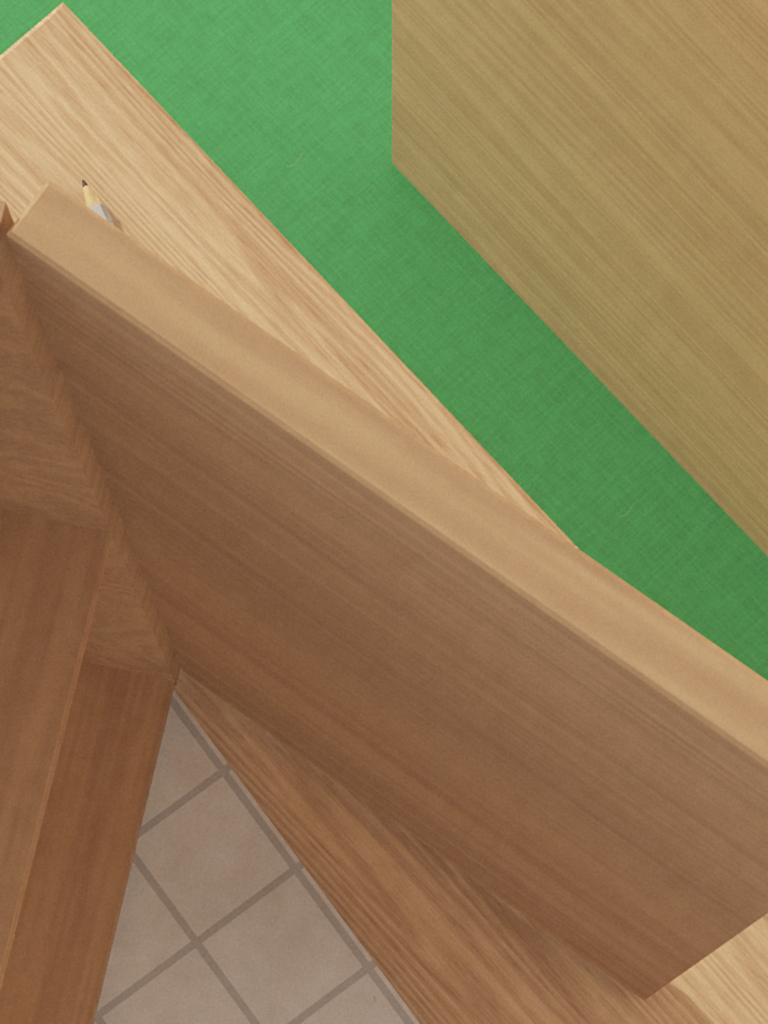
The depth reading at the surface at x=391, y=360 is forty-nine inches.
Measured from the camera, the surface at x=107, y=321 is twenty-six inches away.
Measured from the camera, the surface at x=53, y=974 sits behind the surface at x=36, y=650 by ten inches.
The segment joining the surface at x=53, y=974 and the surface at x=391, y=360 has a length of ten inches.
